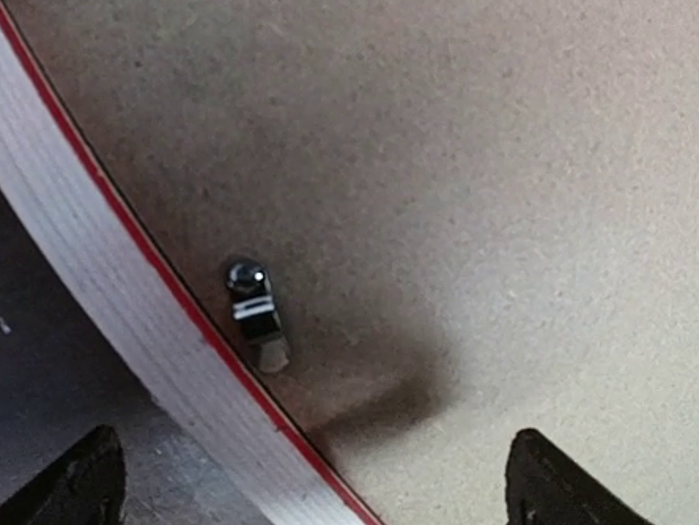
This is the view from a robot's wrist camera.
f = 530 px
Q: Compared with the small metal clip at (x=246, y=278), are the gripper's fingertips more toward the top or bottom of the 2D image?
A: Bottom
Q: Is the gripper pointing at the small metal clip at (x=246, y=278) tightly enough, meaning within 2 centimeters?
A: No
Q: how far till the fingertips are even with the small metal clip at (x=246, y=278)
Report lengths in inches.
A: ~0.8 inches
